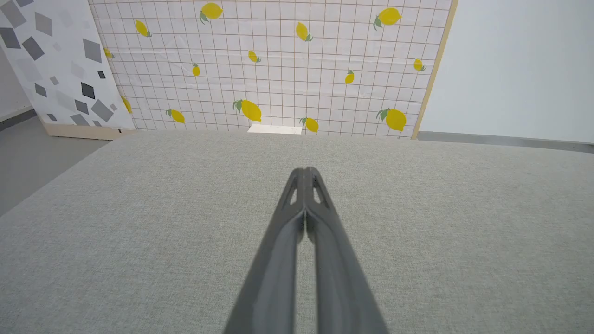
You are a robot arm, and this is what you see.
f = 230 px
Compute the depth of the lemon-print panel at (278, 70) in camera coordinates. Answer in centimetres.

77.2 cm.

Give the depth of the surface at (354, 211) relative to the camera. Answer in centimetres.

25.0 cm.

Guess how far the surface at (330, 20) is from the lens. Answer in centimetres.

67.8 cm.

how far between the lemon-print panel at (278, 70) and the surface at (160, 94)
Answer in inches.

18.3 in.

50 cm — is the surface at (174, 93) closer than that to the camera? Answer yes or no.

No.

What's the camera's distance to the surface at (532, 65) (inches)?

32.5 in.

